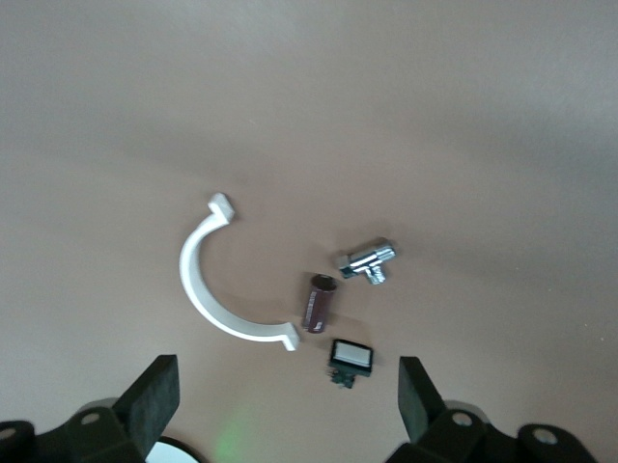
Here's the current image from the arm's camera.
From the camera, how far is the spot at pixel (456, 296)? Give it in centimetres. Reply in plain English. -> The spot at pixel (456, 296) is at a depth of 39.9 centimeters.
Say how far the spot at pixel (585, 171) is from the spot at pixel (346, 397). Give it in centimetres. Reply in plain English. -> Between the spot at pixel (585, 171) and the spot at pixel (346, 397), the distance is 37.1 centimeters.
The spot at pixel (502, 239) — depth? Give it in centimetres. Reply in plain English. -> From the lens, the spot at pixel (502, 239) is about 36.4 centimeters away.
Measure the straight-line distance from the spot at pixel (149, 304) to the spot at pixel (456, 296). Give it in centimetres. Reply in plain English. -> A straight line from the spot at pixel (149, 304) to the spot at pixel (456, 296) would be 37.2 centimeters long.
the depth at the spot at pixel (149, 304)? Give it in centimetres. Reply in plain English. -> The camera sees the spot at pixel (149, 304) at a depth of 47.8 centimeters.
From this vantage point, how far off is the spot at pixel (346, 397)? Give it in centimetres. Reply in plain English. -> The range from the camera to the spot at pixel (346, 397) is 48.9 centimeters.
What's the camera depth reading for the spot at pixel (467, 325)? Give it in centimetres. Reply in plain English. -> The camera sees the spot at pixel (467, 325) at a depth of 41.2 centimeters.
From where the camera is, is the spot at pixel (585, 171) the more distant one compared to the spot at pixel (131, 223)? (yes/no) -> No.
